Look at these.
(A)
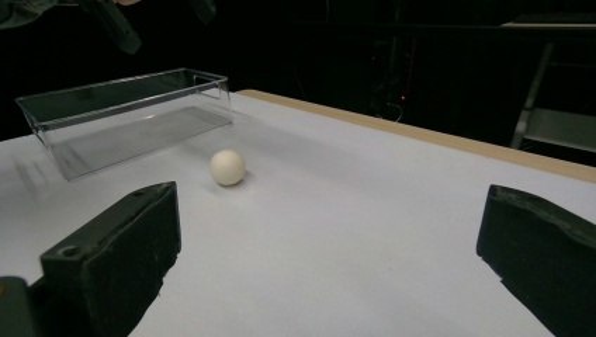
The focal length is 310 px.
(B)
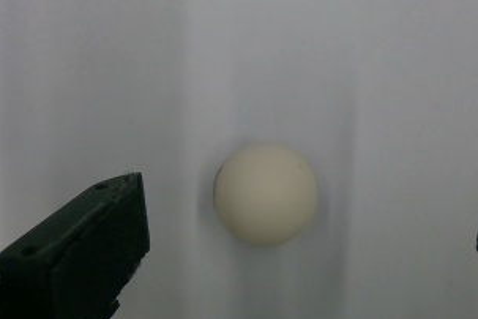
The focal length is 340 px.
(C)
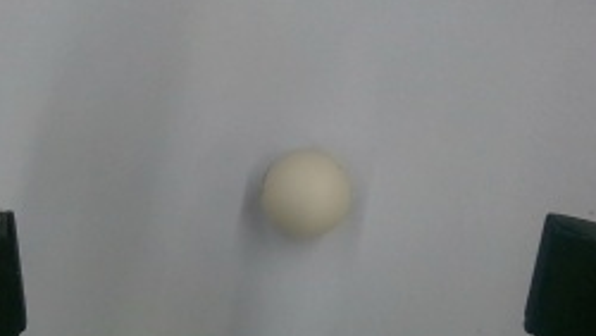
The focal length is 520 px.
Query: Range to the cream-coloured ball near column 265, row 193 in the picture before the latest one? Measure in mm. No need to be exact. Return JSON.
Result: {"result_mm": 118}
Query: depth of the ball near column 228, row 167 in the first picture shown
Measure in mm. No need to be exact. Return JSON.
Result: {"result_mm": 330}
